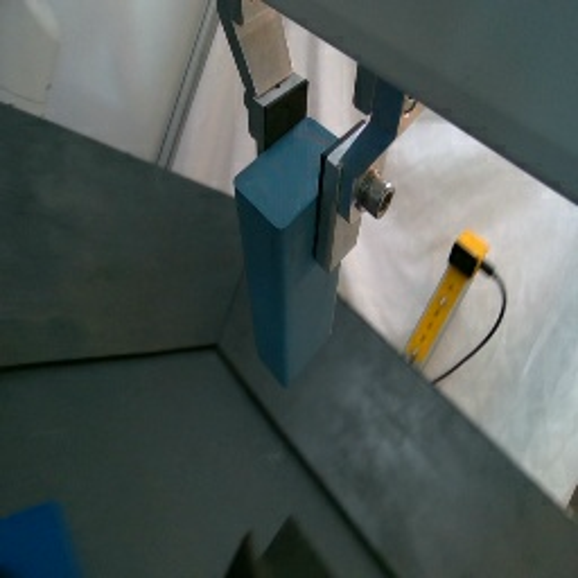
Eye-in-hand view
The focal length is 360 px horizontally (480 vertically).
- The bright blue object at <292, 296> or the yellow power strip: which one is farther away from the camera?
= yellow power strip
